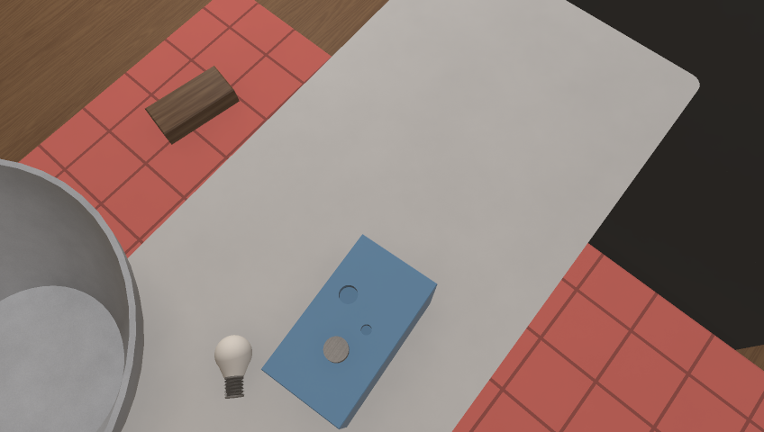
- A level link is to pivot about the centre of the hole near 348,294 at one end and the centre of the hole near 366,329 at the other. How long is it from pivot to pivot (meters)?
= 0.026
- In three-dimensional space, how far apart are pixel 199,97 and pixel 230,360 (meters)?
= 0.223
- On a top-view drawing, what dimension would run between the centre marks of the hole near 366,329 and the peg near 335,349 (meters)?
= 0.022
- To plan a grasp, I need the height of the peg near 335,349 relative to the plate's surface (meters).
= 0.007
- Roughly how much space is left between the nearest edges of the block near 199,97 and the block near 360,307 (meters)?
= 0.185
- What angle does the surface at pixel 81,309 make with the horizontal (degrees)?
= 0
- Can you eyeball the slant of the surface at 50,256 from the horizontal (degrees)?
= 58
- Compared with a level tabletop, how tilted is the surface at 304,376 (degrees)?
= 0
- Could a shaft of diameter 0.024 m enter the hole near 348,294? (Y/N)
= N
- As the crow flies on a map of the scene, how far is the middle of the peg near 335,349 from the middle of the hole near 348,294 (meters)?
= 0.036
